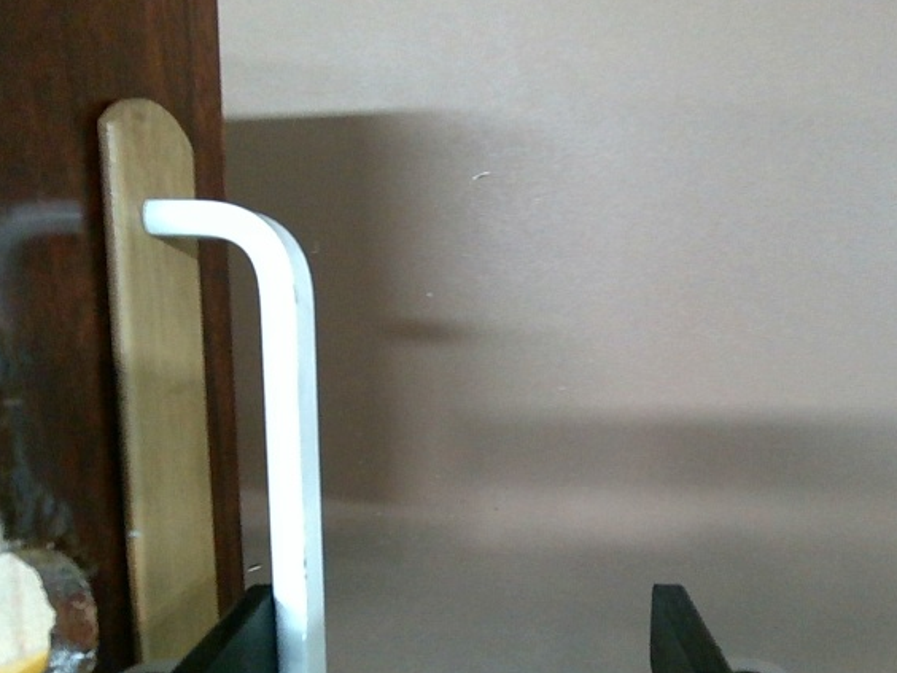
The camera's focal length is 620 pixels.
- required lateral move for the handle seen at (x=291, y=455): left
